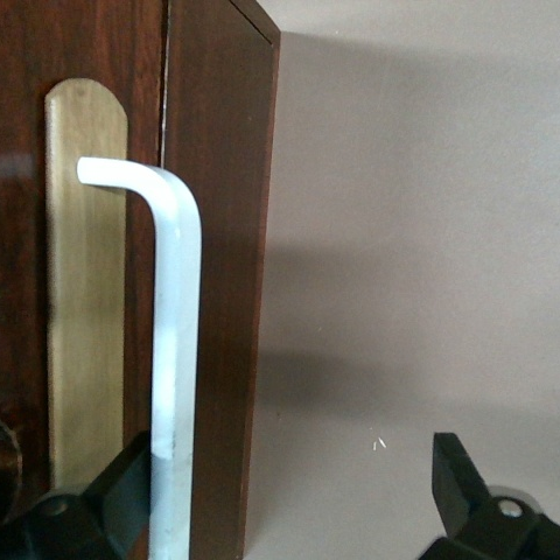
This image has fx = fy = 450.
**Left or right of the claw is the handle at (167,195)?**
left

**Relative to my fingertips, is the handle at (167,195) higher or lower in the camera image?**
higher

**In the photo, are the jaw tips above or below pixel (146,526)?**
above

